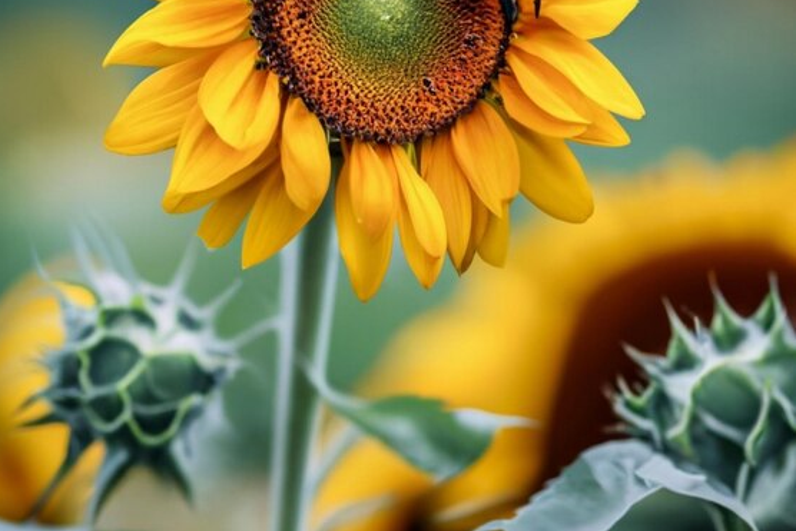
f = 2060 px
Could you tell me the width of the spiky green bud located at (135, 380)?
2.3cm
How far apart are the green leaf located at (423, 428) and the spiky green bud located at (135, 380) in real space, point to point?
roughly 4.2cm
How distant is the leaf with pointed tip located at (607, 497) from the sunflower located at (365, 23)?
It's about 6.8cm.
